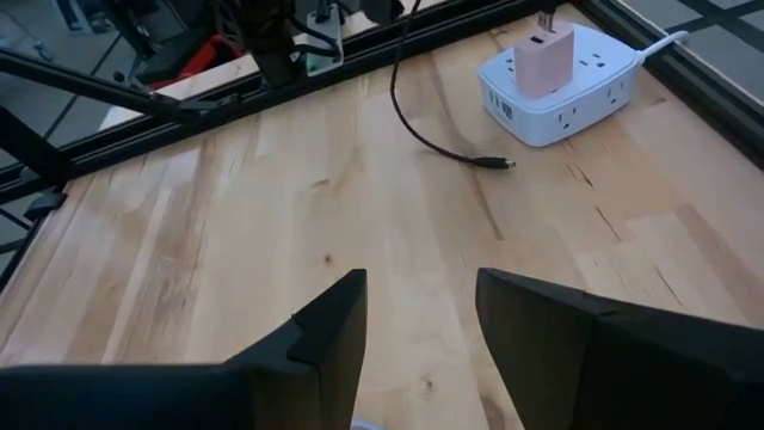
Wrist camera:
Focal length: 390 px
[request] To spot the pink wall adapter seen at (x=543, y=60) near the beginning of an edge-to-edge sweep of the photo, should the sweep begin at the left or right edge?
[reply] Right
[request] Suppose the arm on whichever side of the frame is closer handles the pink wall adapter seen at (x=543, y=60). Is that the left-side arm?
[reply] No
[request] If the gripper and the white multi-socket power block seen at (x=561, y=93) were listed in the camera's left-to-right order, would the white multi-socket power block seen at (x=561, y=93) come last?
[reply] Yes
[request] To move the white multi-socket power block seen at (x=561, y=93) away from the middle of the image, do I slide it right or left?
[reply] Right
